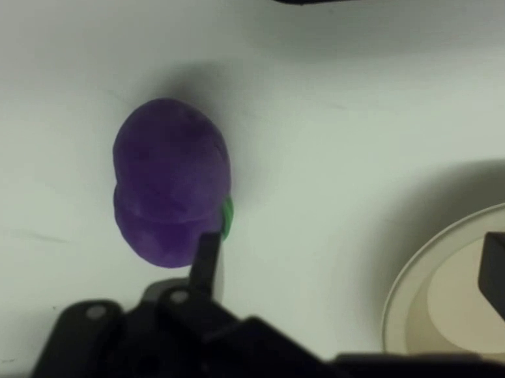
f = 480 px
For the purple plush toy, the width is 56 millimetres.
The distance from the camera to the purple plush toy is 223 millimetres.
The true length of the purple plush toy, not its pixel size, is 84 millimetres.
